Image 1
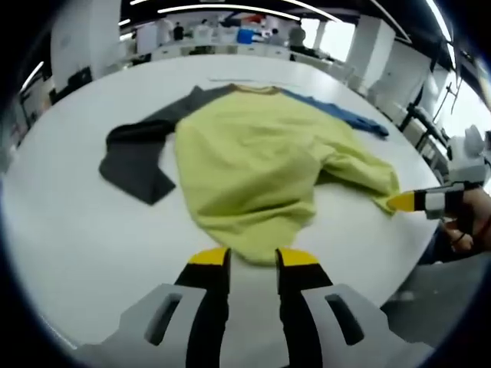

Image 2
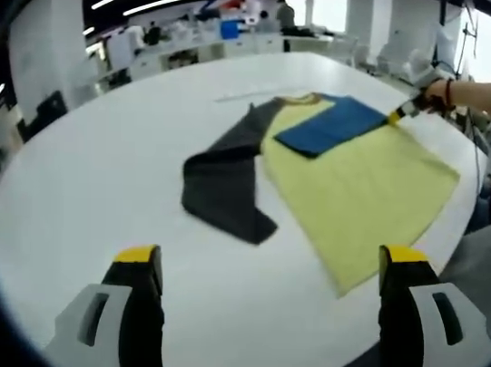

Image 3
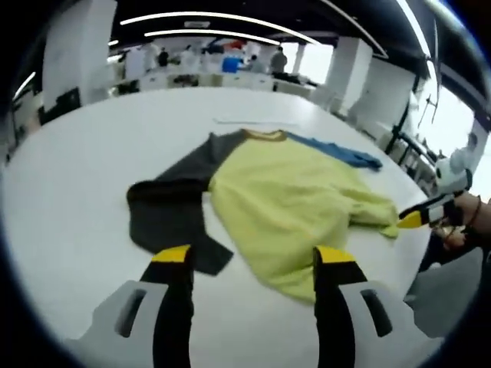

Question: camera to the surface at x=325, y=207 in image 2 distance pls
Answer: Somewhere near 23 cm.

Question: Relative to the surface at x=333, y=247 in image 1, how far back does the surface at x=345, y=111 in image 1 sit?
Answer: It's 25 cm farther away.

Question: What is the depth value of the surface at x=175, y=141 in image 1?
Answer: That's 21 cm.

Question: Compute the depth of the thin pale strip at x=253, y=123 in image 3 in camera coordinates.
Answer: 48 cm.

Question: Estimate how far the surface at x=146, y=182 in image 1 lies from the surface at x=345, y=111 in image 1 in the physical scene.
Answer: Close to 50 cm.

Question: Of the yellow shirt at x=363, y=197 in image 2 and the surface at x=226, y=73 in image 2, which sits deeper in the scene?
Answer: I think the surface at x=226, y=73 in image 2.

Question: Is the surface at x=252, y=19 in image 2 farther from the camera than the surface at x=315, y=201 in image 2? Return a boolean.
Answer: True

